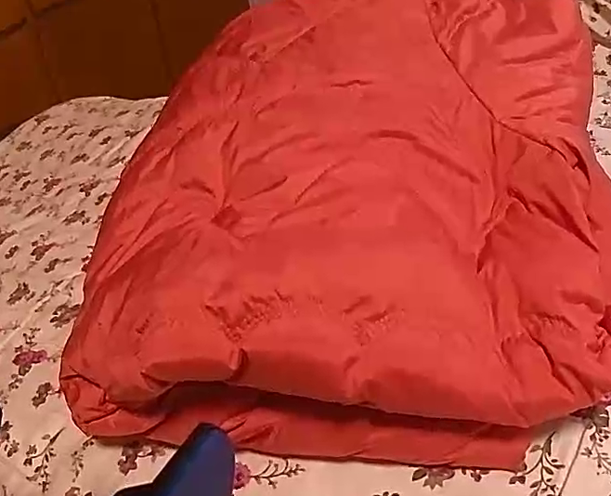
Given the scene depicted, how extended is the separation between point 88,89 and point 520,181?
4.486 ft

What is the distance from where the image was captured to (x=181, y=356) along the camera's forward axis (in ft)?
0.69

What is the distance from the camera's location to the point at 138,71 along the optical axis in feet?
4.91

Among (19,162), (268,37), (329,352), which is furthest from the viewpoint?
(19,162)

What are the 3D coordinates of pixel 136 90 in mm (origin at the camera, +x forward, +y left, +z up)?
(1505, 486, 427)

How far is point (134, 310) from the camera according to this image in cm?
22.8

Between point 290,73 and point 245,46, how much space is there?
57mm

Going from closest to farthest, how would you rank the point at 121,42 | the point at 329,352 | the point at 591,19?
1. the point at 329,352
2. the point at 591,19
3. the point at 121,42

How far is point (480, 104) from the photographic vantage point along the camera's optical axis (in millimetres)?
274

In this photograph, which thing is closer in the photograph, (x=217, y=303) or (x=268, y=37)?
(x=217, y=303)

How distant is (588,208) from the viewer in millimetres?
235

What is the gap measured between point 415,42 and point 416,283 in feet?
0.51

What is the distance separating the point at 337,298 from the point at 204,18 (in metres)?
1.65

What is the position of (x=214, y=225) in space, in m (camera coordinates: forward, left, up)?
(0.255, 0.041, 0.010)

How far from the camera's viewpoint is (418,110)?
0.886ft

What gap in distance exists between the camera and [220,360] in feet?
0.69

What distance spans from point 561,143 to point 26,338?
0.39m

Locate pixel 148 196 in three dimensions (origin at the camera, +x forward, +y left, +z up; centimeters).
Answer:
(28.9, 8.3, 2.6)

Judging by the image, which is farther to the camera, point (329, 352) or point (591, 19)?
point (591, 19)

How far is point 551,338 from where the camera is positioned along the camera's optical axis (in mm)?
207

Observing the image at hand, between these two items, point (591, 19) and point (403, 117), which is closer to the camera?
point (403, 117)

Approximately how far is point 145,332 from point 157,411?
6.0 centimetres

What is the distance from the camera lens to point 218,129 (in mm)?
288
